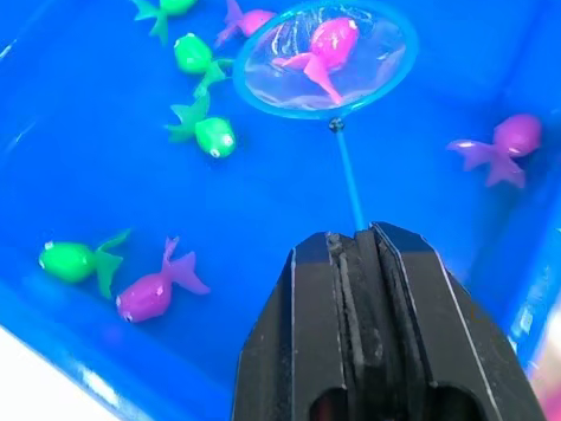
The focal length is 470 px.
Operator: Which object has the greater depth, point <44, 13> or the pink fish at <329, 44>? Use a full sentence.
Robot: In terms of distance to the camera, between point <44, 13> and the pink fish at <329, 44> the larger belongs to point <44, 13>.
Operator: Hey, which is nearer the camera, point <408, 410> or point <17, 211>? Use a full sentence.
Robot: Of point <408, 410> and point <17, 211>, nearest the camera position is point <408, 410>.
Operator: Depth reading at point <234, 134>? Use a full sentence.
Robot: The z-distance from the camera to point <234, 134> is 0.24 m.
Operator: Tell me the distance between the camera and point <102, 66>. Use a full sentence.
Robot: The image puts point <102, 66> at a depth of 0.28 m.
